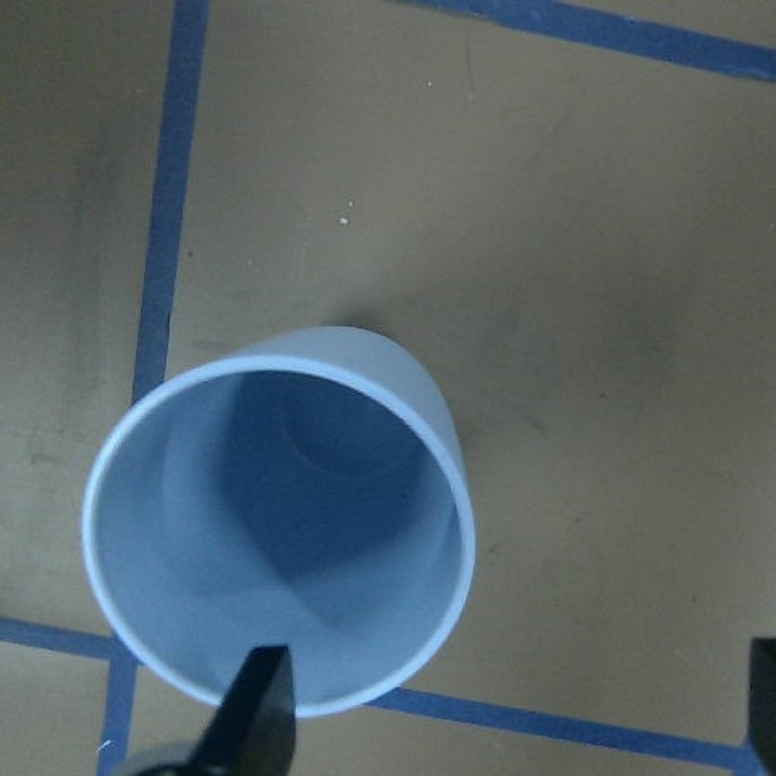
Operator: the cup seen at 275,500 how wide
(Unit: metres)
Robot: 0.080 metres.
